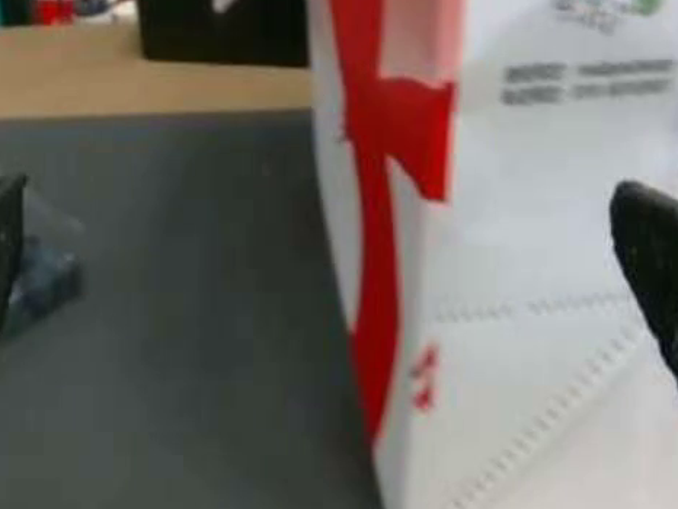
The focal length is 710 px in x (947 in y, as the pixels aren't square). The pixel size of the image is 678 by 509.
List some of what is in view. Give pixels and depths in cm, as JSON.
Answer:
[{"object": "takeout bag", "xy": [573, 79], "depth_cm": 22.2}]

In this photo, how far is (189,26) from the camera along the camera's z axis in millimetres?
699

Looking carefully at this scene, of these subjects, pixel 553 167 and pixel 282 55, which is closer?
pixel 553 167

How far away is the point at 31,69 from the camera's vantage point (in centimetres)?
70.8

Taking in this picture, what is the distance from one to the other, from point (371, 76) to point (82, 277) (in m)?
0.264

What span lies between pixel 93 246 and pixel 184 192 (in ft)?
0.257

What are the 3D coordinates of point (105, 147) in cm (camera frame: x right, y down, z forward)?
(-19.5, -6.6, 57.1)

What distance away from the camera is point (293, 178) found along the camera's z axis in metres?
0.532

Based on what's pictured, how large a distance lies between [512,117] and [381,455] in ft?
0.425

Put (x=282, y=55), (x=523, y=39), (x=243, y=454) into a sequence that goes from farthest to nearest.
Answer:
(x=282, y=55)
(x=243, y=454)
(x=523, y=39)

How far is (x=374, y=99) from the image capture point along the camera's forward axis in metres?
0.259

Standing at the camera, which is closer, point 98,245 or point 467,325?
point 467,325

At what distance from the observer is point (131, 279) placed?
44.2 cm

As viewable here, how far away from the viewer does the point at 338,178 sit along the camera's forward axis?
34.0 cm

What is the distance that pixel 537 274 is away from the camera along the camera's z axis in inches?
9.70

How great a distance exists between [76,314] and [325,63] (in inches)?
7.92

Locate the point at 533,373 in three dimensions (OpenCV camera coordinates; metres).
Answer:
(0.067, 0.031, 0.262)

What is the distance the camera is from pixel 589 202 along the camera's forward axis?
9.46 inches
